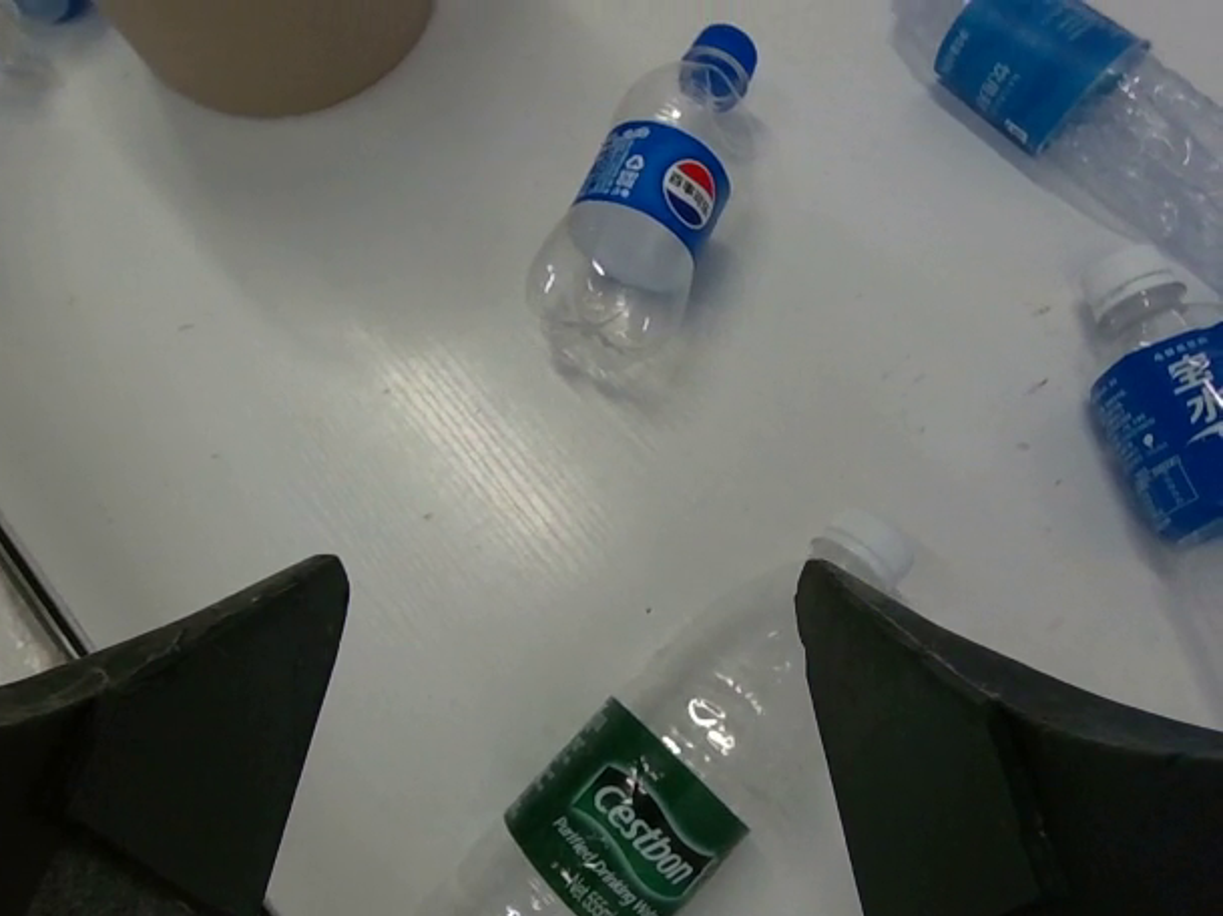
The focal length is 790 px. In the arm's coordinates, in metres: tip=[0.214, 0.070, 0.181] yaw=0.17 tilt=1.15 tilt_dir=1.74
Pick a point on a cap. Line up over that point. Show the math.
Cap: pixel (1135, 270)
Going straight down, the gripper lands at: (588, 643)
Offset right in the picture ≈ 0.220 m
Offset up in the picture ≈ 0.145 m
Picture right, in the arm's axes = (cos(yaw), sin(yaw)) = (cos(0.17), sin(0.17)) = (0.986, 0.169)
Picture up, in the arm's axes = (-sin(yaw), cos(yaw)) = (-0.169, 0.986)
Move = offset right × picture right + offset up × picture up = 0.220 × (0.986, 0.169) + 0.145 × (-0.169, 0.986) = (0.192, 0.180) m
Target = tip + move = (0.214, 0.070) + (0.192, 0.180) = (0.406, 0.250) m
Distance to move = √(0.192² + 0.180²) = 0.263 m
Lined up before moving (within 0.02 m)? 0.263 ≥ 0.02, so no
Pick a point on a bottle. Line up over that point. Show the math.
Bottle: pixel (649, 798)
Going straight down, the gripper lands at: (588, 643)
Offset right in the picture ≈ 0.021 m
Offset up in the picture ≈ -0.051 m
Picture right, in the arm's axes = (cos(yaw), sin(yaw)) = (cos(0.17), sin(0.17)) = (0.986, 0.169)
Picture up, in the arm's axes = (-sin(yaw), cos(yaw)) = (-0.169, 0.986)
Move = offset right × picture right + offset up × picture up = 0.021 × (0.986, 0.169) + (-0.051) × (-0.169, 0.986) = (0.029, -0.047) m
Target = tip + move = (0.214, 0.070) + (0.029, -0.047) = (0.243, 0.023) m
Distance to move = √(0.029² + (-0.047)²) = 0.055 m
Lined up before moving (within 0.02 m)? 0.055 ≥ 0.02, so no
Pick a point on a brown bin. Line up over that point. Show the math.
Brown bin: pixel (262, 59)
Going straight down, the gripper lands at: (588, 643)
Offset right in the picture ≈ -0.144 m
Offset up in the picture ≈ 0.247 m
Picture right, in the arm's axes = (cos(yaw), sin(yaw)) = (cos(0.17), sin(0.17)) = (0.986, 0.169)
Picture up, in the arm's axes = (-sin(yaw), cos(yaw)) = (-0.169, 0.986)
Move = offset right × picture right + offset up × picture up = -0.144 × (0.986, 0.169) + 0.247 × (-0.169, 0.986) = (-0.184, 0.219) m
Target = tip + move = (0.214, 0.070) + (-0.184, 0.219) = (0.030, 0.289) m
Distance to move = √((-0.184)² + 0.219²) = 0.286 m
Lined up before moving (within 0.02 m)? 0.286 ≥ 0.02, so no
